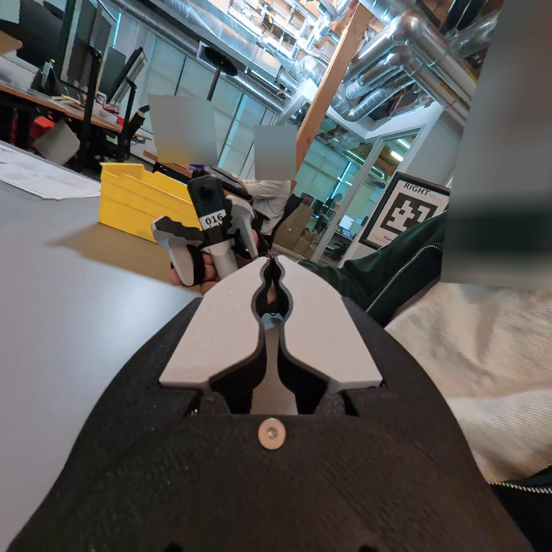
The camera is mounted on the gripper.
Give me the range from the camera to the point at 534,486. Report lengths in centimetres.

17.9

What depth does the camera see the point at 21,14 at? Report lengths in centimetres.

398.2

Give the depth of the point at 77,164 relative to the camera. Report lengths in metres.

1.068

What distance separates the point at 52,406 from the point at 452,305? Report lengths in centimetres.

39.6

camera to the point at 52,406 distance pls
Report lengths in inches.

6.1

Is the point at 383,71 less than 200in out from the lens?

Yes.

